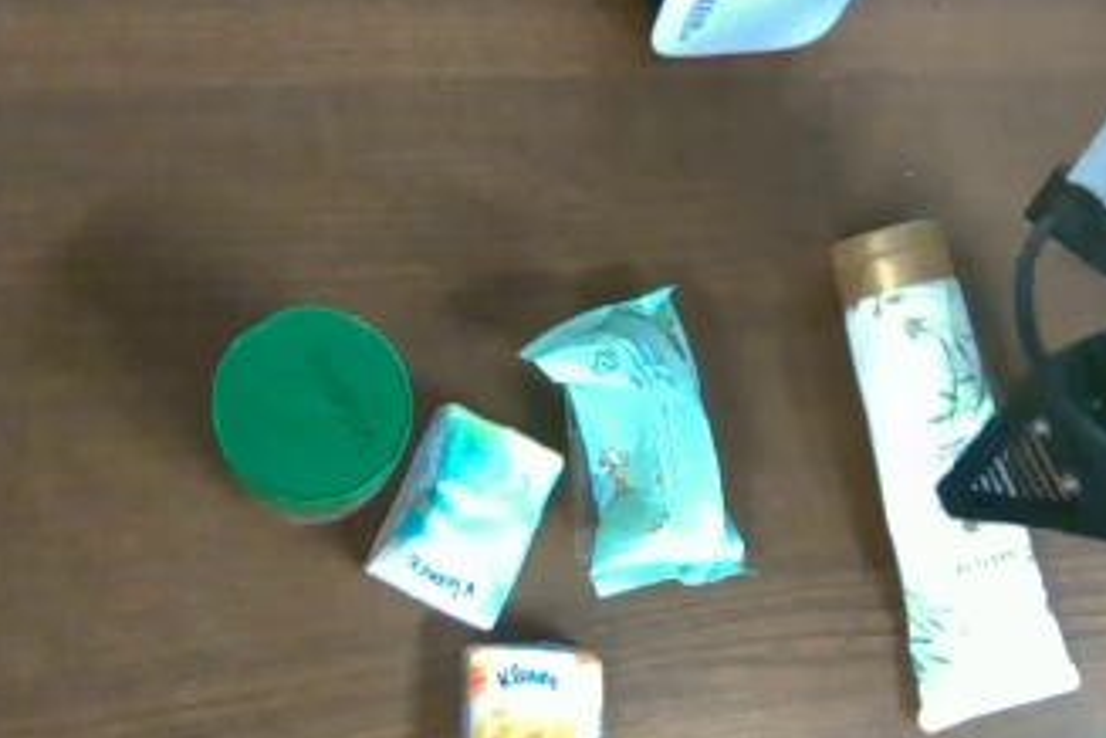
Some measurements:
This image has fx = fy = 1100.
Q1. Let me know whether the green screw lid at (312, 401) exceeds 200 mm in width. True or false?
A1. false

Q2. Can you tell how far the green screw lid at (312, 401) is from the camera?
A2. ~362 mm

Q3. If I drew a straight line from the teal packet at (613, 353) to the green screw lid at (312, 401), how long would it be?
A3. ~120 mm

